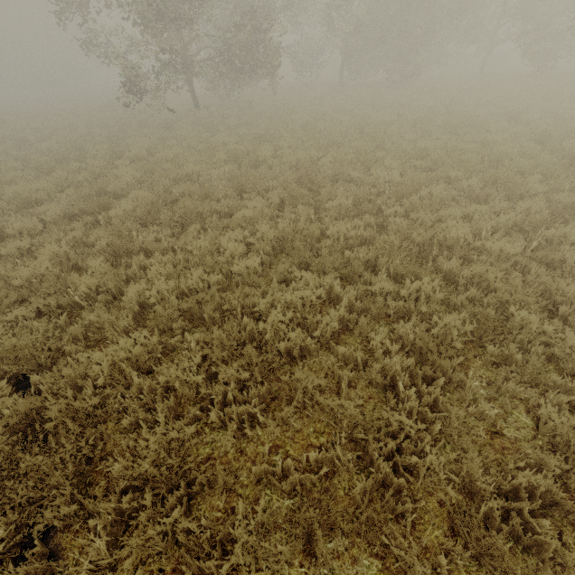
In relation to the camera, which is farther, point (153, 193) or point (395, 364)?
point (153, 193)

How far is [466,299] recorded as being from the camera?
15.3 ft

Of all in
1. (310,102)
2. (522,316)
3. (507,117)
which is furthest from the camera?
(310,102)

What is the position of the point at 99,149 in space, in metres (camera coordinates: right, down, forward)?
(-8.54, -6.28, 13.16)

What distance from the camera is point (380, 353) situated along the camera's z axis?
11.6 feet

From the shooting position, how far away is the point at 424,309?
4097mm

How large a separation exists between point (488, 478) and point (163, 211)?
312 inches

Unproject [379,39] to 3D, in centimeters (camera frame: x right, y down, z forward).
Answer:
(648, -1756, 2037)

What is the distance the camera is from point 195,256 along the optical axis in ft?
19.5

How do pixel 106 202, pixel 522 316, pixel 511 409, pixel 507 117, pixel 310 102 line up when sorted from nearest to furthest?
pixel 511 409, pixel 522 316, pixel 106 202, pixel 507 117, pixel 310 102

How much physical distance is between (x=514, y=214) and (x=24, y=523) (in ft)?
28.4

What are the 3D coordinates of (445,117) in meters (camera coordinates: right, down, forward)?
(7.67, -8.26, 14.03)

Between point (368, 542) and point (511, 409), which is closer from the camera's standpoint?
point (368, 542)

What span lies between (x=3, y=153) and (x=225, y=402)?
17845 millimetres

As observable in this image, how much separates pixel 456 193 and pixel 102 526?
8977 millimetres

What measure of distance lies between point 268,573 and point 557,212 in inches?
311

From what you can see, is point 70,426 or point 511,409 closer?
point 70,426

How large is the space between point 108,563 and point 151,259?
4432 millimetres

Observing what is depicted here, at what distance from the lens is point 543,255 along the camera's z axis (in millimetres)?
4947

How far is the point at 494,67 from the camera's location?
32.2 m

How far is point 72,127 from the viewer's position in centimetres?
1820

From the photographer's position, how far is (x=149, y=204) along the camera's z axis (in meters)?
7.49

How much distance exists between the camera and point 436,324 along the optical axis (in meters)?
4.04
